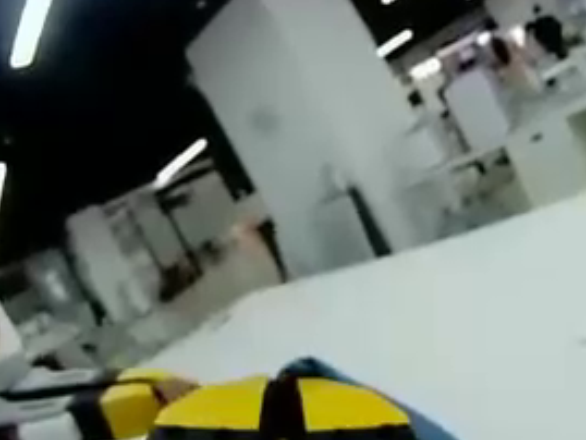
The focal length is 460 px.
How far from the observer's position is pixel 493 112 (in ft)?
7.913

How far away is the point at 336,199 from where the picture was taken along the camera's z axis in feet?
10.635

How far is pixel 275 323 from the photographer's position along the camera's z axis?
1.531 meters

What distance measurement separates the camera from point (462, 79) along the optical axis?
8.054ft

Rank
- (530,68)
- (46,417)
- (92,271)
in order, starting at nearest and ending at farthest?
(46,417)
(530,68)
(92,271)

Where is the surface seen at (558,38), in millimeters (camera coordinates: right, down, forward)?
(3890, -2532, 5537)

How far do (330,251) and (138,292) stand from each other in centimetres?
393.4

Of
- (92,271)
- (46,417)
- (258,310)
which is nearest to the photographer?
(46,417)

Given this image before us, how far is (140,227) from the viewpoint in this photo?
6634mm

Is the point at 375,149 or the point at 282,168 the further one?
the point at 282,168

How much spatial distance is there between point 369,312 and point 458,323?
1.151 feet

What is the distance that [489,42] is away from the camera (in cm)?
439.9

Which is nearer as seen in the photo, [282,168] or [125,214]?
[282,168]

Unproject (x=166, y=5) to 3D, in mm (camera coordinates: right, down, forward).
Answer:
(-991, -1672, 3260)

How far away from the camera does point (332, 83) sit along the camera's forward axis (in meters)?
3.182

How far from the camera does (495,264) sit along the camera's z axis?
1.008 metres

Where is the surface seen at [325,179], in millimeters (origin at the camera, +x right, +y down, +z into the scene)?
(231, -284, 3266)

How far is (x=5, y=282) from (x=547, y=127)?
21.344 feet

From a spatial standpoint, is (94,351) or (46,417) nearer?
(46,417)

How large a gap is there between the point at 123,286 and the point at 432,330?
6.052 metres

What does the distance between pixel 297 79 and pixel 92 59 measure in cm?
178.4

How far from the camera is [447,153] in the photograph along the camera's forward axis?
109.98 inches

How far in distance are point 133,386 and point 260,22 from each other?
3.292m
